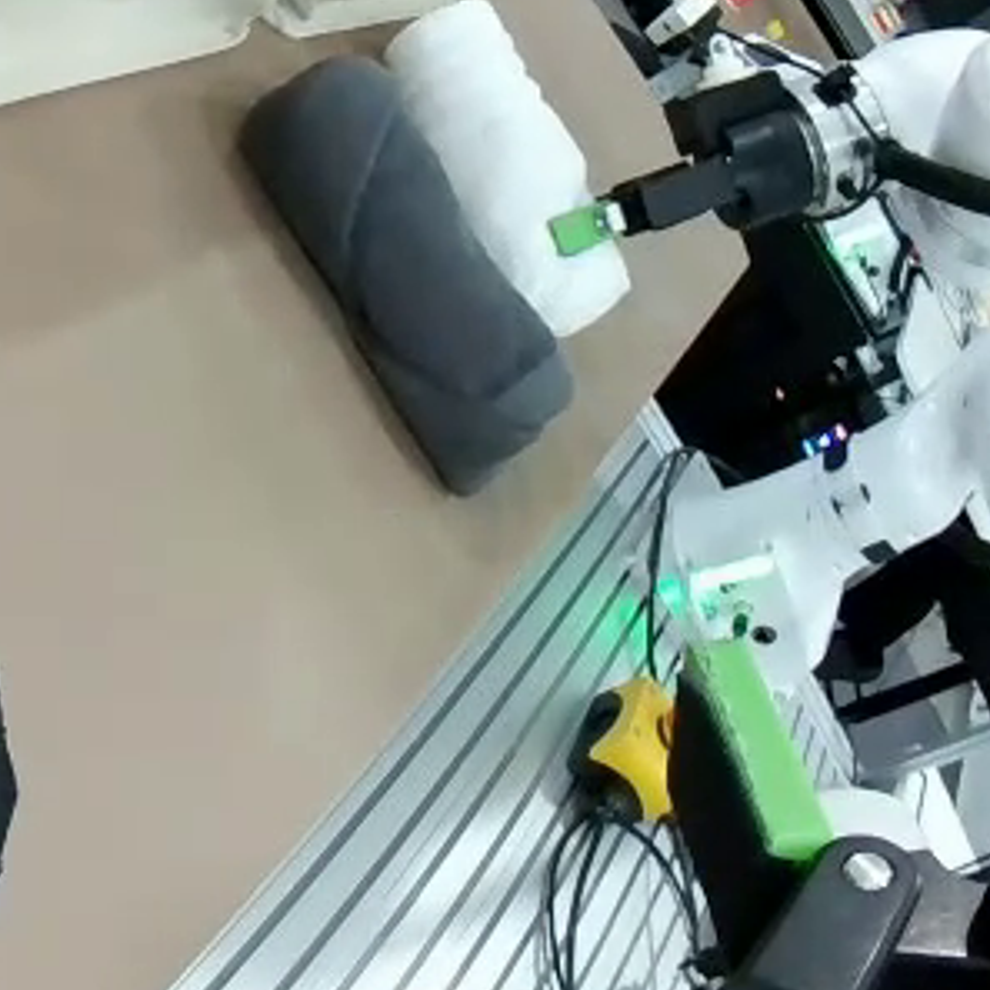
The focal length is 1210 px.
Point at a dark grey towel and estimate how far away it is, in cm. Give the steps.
Location: (465, 358)
Endpoints: (290, 80), (522, 447)
Size in pixels = sqrt((522 - 290)**2 + (447 - 80)**2) = 434 px
Real size ~ 20.8 cm
Distance from the camera = focal length * real size / size in pixels = 1210 * 20.8 / 434 = 58.0 cm
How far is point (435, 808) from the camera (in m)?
0.711
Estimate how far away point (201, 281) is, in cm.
54.0
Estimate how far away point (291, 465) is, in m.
0.527
